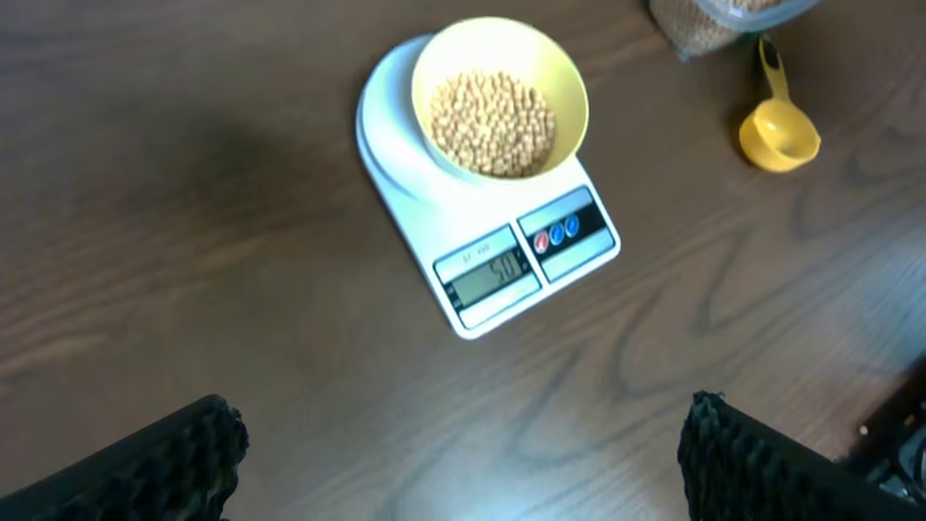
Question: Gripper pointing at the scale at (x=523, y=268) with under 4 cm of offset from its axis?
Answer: No

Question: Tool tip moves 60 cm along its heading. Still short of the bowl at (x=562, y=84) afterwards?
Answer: No

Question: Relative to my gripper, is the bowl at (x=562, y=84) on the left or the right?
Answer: Right

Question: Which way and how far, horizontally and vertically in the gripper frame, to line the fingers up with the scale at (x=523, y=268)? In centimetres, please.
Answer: 4.2 cm right / 8.9 cm down

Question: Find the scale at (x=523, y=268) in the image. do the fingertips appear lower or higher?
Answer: Lower

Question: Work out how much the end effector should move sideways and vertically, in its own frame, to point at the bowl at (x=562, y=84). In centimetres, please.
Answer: 6.8 cm right / 3.8 cm up

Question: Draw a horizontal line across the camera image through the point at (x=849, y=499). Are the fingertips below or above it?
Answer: Above

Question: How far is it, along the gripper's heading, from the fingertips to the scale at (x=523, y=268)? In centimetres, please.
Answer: ~24.5 cm

